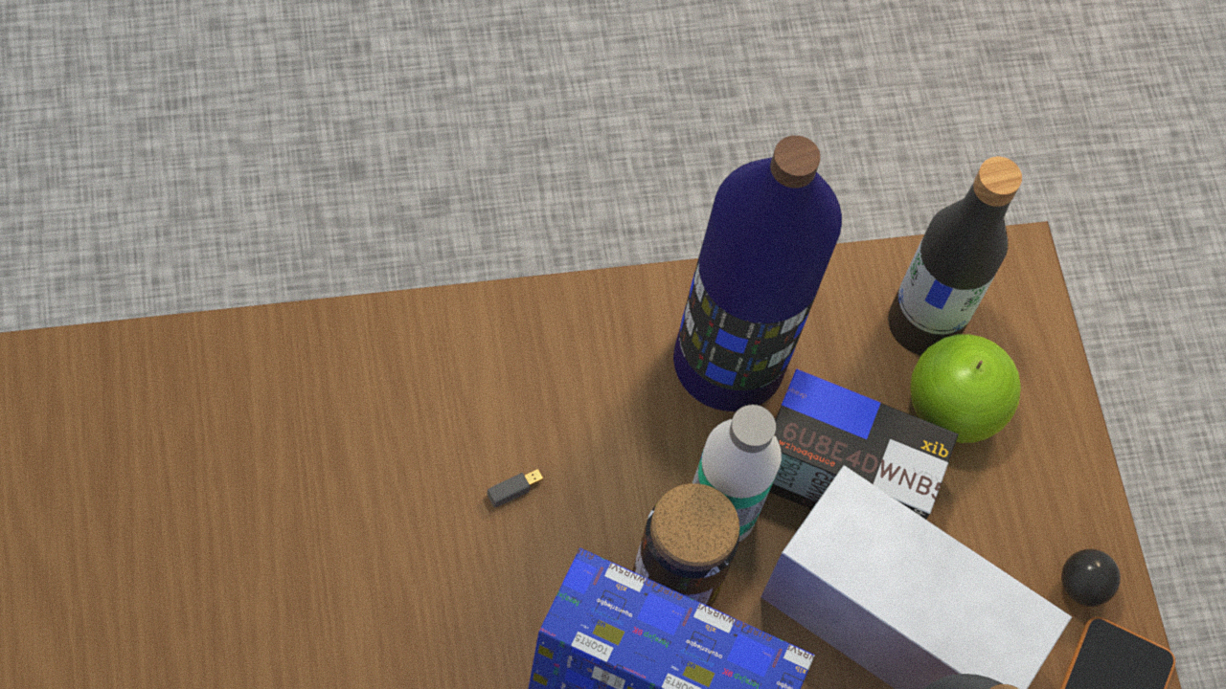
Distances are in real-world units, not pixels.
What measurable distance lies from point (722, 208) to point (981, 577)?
318 millimetres

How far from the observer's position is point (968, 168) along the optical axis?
240.8 centimetres

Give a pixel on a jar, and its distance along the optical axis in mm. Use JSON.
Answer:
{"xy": [690, 542], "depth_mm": 1396}

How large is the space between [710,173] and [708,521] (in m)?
1.02

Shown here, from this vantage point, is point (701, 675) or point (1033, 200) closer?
point (701, 675)

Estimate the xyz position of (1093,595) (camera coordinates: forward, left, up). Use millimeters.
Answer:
(1501, -351, -184)

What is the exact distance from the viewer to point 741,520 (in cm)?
148.1

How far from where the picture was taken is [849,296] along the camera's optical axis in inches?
64.06

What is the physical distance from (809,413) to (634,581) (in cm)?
25.6

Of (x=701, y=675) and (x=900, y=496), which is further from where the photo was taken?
(x=900, y=496)

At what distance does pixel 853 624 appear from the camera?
4.741ft

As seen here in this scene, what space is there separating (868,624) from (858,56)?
3.843ft

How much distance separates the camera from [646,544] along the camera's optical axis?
142.0 centimetres

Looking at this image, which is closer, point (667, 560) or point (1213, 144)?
point (667, 560)

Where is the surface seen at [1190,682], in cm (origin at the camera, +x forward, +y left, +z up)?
(216.0, -60.7, -35.6)

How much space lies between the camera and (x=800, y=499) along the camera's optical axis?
153.7cm

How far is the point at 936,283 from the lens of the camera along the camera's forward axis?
4.961ft

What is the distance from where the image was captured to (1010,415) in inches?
60.64

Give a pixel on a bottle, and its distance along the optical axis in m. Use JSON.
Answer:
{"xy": [757, 277], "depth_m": 1.376}
